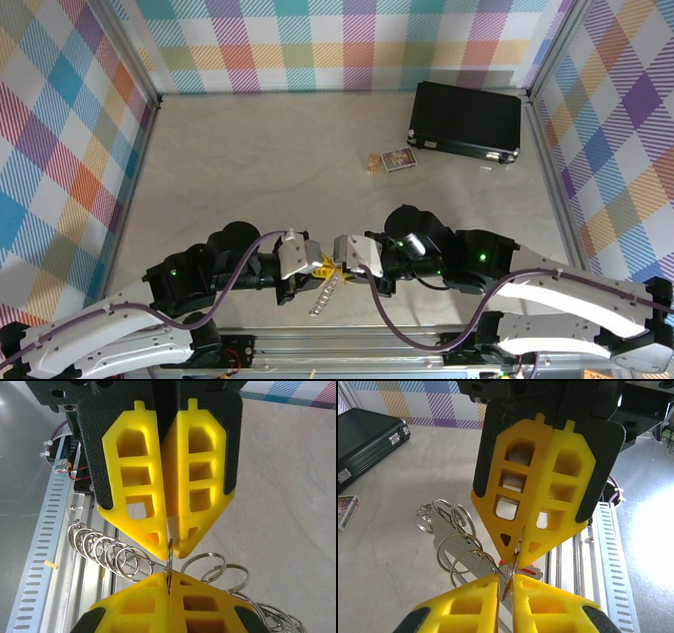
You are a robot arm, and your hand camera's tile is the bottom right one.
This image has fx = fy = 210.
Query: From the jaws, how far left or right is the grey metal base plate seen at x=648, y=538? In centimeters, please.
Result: right by 27.7
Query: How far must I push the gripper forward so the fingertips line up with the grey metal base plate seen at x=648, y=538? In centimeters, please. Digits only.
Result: 25.6
